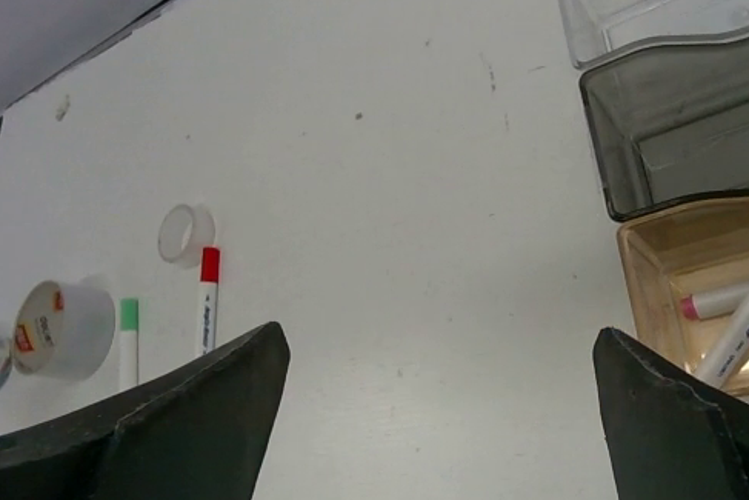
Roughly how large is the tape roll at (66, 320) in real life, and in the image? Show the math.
True size ≈ 8.1 cm
Opposite edges: (57, 377), (71, 285)
Size in pixels = √((71 - 57)² + (377 - 285)²) = 93 px
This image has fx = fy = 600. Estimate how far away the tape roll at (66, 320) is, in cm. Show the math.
Depth = focal length × true size / size in pixels = 600 × 8.1 / 93 = 52.3 cm
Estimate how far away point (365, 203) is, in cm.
42.9
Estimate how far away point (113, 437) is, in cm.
7.9
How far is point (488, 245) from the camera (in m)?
0.370
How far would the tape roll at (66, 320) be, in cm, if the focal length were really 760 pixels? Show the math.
Depth = focal length × true size / size in pixels = 760 × 8.1 / 93 = 66.2 cm
